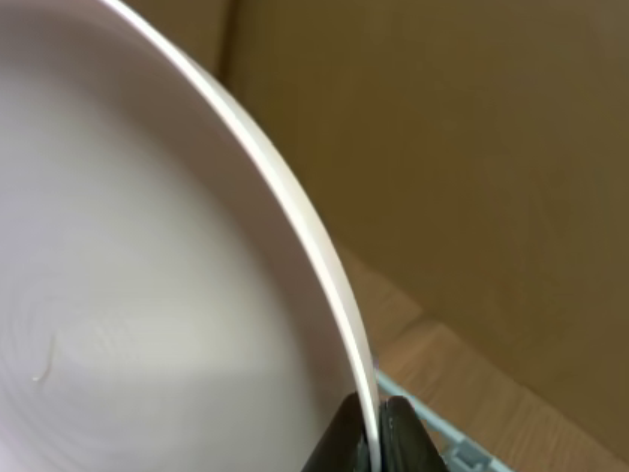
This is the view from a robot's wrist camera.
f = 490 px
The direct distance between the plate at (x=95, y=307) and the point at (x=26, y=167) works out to 4.1 cm.
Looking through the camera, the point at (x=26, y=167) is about 13.8 cm away.
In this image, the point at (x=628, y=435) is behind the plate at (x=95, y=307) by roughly 34.5 cm.
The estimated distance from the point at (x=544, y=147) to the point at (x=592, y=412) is 30.9 cm.
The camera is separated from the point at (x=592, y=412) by 50.5 cm.
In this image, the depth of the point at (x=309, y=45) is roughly 53.7 cm.
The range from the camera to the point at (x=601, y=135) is 38.7 cm.
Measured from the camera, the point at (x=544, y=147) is 42.2 cm away.
